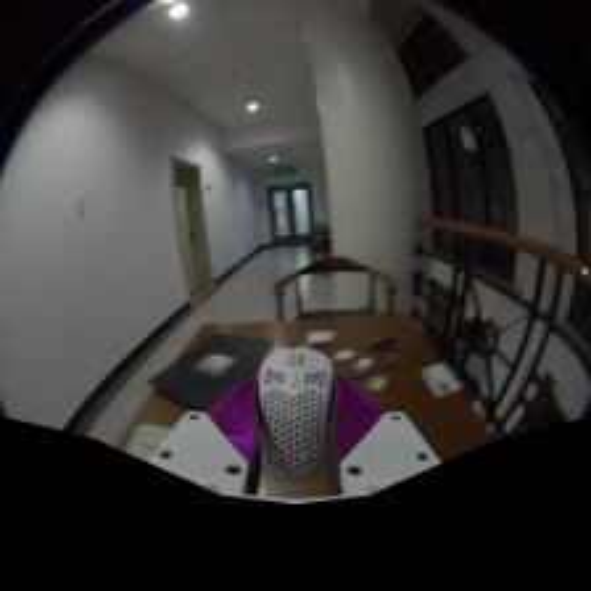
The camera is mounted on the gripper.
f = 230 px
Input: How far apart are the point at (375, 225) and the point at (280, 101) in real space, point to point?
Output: About 3.04 m
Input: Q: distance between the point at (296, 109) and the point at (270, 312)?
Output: About 3.52 m
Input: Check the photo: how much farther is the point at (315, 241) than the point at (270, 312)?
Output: About 1.84 m
